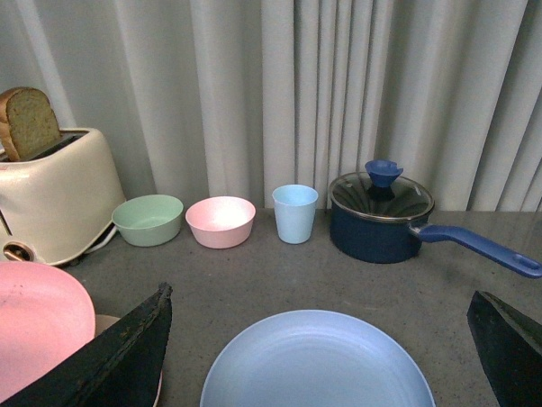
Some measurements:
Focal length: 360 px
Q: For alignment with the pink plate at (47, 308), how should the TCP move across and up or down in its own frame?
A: 27.6 cm left and 21.1 cm down
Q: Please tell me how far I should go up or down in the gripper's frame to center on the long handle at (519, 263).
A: 18.4 cm down
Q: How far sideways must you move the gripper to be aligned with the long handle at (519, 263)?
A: 26.2 cm right
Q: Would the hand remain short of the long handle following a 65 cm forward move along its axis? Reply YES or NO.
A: NO
